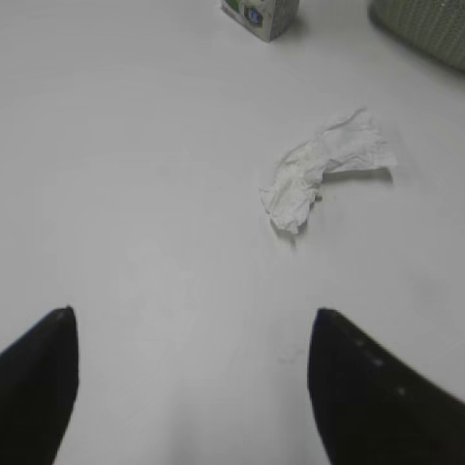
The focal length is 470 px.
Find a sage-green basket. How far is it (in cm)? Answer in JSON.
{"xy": [450, 29], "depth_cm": 38.1}
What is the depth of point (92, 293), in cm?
35.2
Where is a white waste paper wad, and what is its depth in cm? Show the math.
Position in the image: (350, 144)
Endpoints: (266, 210), (379, 132)
Apparent size = sqrt((379 - 266)^2 + (210 - 132)^2) = 137 px
Real size ≈ 10.6 cm
Distance from the camera = focal length * real size / apparent size = 470 * 10.6 / 137 = 36.4 cm
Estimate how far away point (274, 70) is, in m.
0.425
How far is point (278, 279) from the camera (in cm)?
34.7
